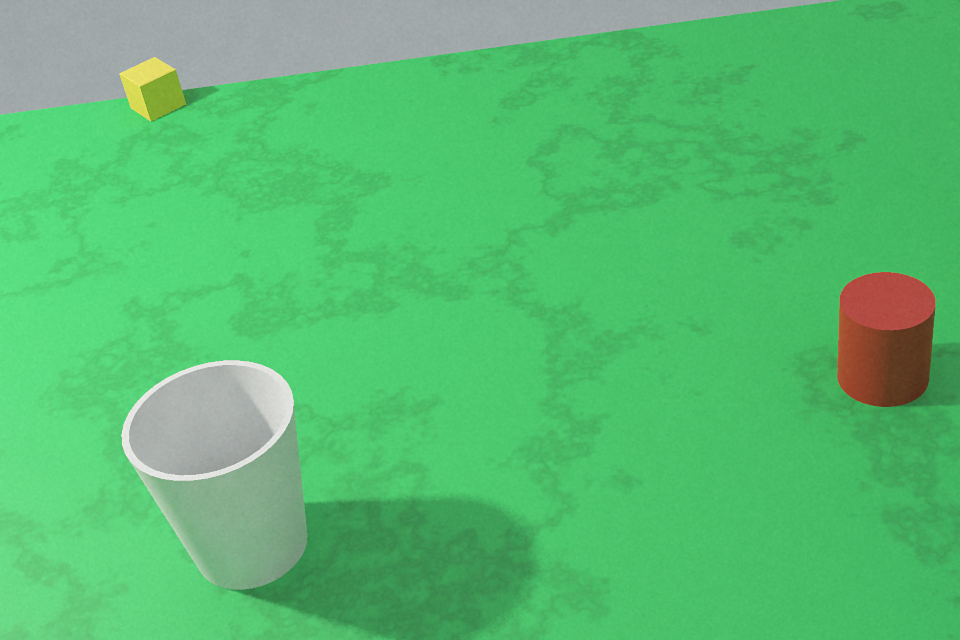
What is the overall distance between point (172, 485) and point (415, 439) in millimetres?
147

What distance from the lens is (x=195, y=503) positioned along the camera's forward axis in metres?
0.582

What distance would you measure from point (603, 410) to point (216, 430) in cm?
18.3

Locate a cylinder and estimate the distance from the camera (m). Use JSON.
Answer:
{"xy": [885, 338], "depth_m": 0.638}

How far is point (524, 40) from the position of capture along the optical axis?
2.728 metres

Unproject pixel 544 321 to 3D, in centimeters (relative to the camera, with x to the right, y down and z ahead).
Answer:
(3.4, 0.1, 74.5)

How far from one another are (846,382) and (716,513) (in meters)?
0.098

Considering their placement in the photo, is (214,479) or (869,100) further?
(869,100)

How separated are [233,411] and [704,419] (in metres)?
0.219

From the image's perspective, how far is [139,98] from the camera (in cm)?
95.8

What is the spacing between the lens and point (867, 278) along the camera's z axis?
664 millimetres

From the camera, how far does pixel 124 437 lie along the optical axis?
596 mm

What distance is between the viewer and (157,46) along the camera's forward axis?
291.5cm

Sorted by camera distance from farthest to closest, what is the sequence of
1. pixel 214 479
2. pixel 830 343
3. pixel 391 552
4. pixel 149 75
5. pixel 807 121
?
pixel 149 75 > pixel 807 121 > pixel 830 343 > pixel 391 552 > pixel 214 479

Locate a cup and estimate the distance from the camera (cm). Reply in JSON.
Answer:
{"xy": [234, 503], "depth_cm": 58.5}

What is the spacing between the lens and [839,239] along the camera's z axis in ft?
2.510

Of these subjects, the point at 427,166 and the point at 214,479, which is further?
the point at 427,166

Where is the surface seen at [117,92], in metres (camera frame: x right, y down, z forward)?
(-0.706, -0.443, 2.784)

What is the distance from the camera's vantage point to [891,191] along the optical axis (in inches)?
31.19
